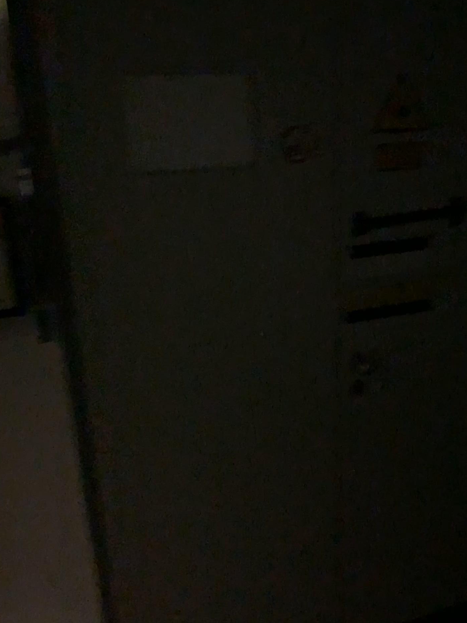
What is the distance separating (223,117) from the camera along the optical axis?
1.25m

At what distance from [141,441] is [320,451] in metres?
0.53

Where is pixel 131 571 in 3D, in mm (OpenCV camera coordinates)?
(-286, 724, 1491)

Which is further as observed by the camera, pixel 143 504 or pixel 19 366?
pixel 143 504

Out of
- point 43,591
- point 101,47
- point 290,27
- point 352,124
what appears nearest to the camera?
point 101,47

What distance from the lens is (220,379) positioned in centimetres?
142

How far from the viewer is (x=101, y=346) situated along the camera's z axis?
51.4 inches

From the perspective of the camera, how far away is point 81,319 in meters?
1.28

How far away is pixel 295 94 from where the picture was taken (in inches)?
50.6

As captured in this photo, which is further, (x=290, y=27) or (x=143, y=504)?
(x=143, y=504)

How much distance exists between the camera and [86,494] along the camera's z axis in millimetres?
1401

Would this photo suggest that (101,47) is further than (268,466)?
No

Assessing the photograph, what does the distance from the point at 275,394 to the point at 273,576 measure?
0.60 meters

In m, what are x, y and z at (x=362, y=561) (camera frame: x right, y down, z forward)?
(0.42, 0.81, 1.73)

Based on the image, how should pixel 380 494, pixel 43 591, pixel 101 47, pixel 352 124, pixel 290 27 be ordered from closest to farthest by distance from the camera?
1. pixel 101 47
2. pixel 290 27
3. pixel 352 124
4. pixel 43 591
5. pixel 380 494

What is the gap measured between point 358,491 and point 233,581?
463 millimetres

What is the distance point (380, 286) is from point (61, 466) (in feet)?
3.22

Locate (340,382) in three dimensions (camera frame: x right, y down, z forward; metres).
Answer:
(0.31, 0.20, 1.53)

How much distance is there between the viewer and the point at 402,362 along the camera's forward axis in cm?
158

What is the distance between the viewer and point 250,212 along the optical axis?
52.3 inches

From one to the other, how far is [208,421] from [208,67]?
2.92ft

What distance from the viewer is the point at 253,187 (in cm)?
131

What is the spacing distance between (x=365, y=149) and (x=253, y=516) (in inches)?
42.4
